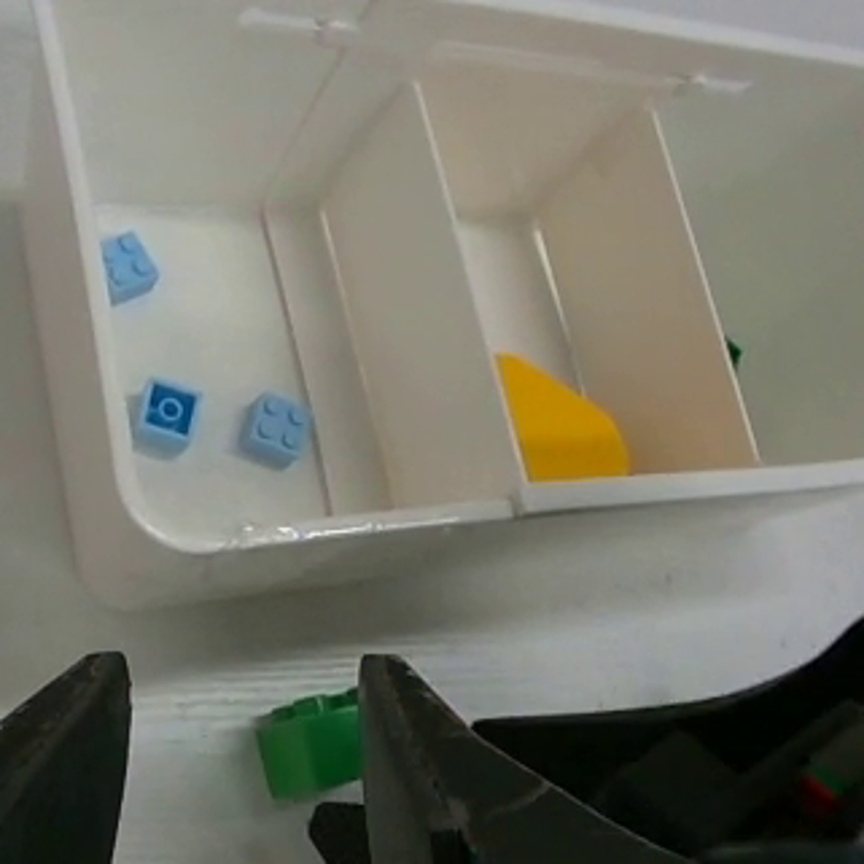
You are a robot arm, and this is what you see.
For my lab report, what is the width of the pale blue lego at (278, 423)?

2.0 cm

How far apart, point to point, are the green brick at (308, 741) and the pale blue lego at (278, 423)?

9.7 cm

Depth-wise, the pale blue lego at (278, 423) or the green brick at (308, 741): which comes first?

the green brick

